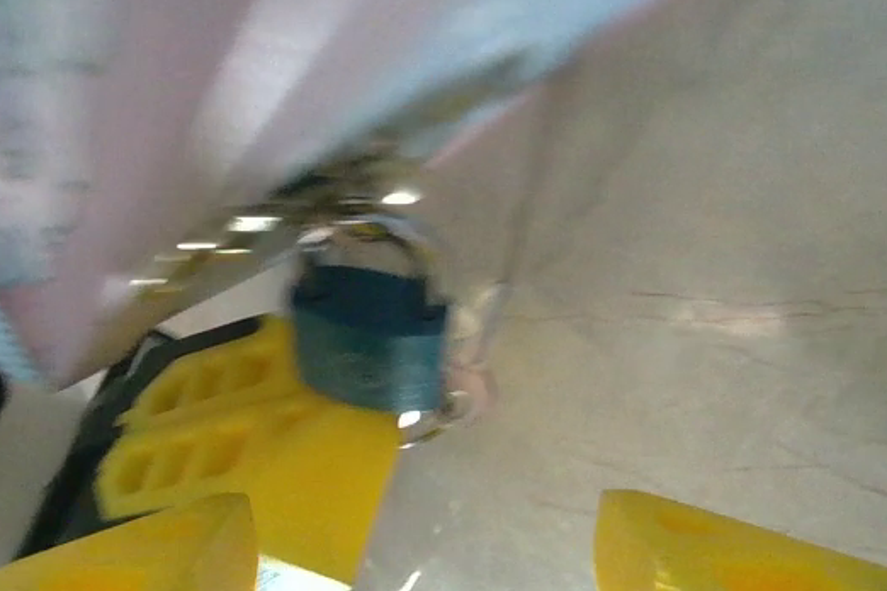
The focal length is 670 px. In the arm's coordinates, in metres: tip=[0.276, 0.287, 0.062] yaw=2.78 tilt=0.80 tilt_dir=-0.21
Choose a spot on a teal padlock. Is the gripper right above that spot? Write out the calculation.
Teal padlock: pixel (371, 332)
Where the gripper would land: (619, 357)
Gap right in the picture ~ -0.015 m
Gap up in the picture ~ 0.024 m
Picture right, in the arm's axes = (cos(yaw), sin(yaw)) = (cos(2.78), sin(2.78)) = (-0.935, 0.354)
Picture up, in the arm's axes = (-sin(yaw), cos(yaw)) = (-0.354, -0.935)
Move = gap right * picture right + gap up * picture up = -0.015 * (-0.935, 0.354) + 0.024 * (-0.354, -0.935) = (0.006, -0.028) m
Target = tip + move = (0.276, 0.287) + (0.006, -0.028) = (0.282, 0.259) m
Distance to move = sqrt(0.006**2 + (-0.028)**2) = 0.029 m
Lined up (within 0.02 m)? 0.029 >= 0.02, so no
